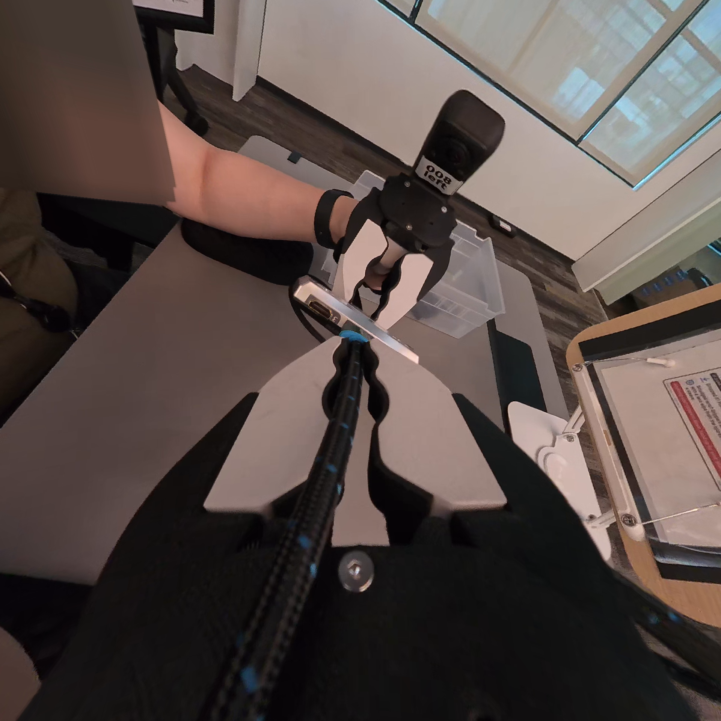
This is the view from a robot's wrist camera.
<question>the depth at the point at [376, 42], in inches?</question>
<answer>80.9 in</answer>
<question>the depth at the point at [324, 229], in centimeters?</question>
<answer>36.0 cm</answer>
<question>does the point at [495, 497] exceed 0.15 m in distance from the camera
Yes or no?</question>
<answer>No</answer>
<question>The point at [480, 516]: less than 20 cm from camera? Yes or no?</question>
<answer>Yes</answer>
